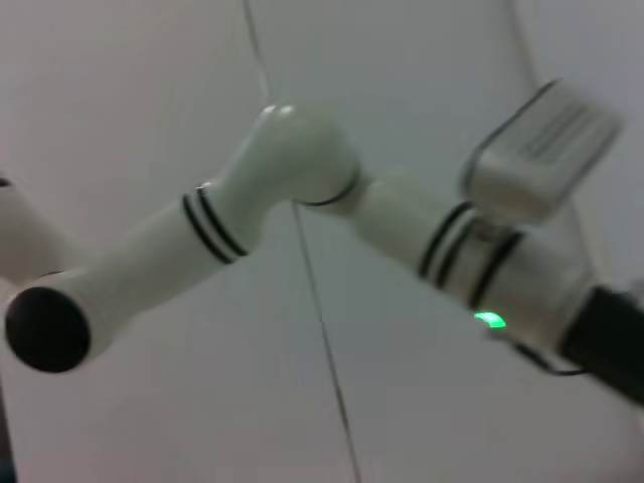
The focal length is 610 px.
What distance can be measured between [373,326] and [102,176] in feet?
1.266

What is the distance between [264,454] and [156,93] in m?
0.466

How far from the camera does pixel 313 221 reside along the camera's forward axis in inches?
31.05

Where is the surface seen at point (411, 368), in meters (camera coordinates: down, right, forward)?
(0.163, 0.107, 0.791)

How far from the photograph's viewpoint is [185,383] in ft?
2.407

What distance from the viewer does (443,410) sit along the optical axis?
31.20 inches

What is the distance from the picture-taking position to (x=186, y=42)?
2.574 ft

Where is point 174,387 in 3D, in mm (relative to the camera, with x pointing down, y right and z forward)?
(173, -184, 730)

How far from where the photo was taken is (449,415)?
793 millimetres

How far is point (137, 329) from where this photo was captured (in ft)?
2.399

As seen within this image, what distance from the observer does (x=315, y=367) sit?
767mm

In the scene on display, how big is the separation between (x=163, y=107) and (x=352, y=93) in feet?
0.803

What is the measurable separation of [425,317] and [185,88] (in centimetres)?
42.8

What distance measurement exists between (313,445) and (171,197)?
353 millimetres

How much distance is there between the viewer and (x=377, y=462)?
766 millimetres

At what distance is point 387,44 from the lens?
82.6cm

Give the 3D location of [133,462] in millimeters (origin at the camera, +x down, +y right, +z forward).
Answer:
(254, -226, 710)

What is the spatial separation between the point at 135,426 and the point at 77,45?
46.7 centimetres
